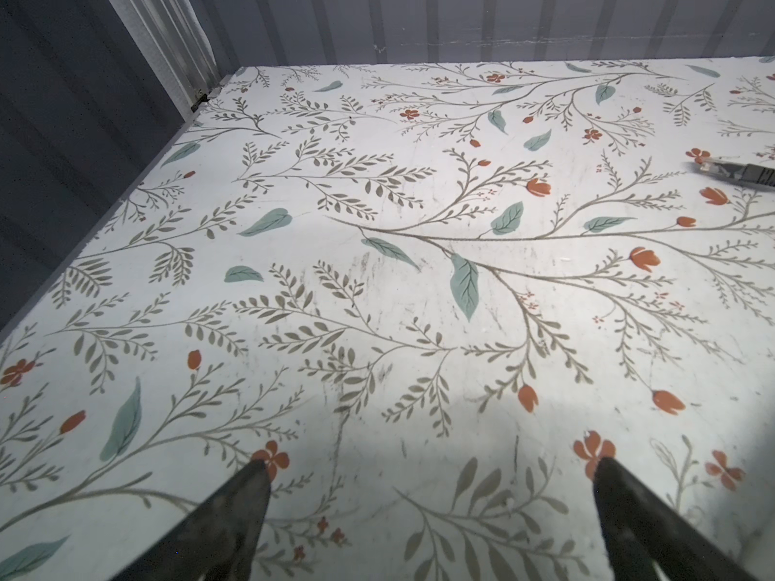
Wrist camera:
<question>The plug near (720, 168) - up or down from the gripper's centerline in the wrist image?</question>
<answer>up</answer>
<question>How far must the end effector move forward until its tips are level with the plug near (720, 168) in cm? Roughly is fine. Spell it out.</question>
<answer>fifteen centimetres</answer>
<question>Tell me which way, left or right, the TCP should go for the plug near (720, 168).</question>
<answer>right</answer>
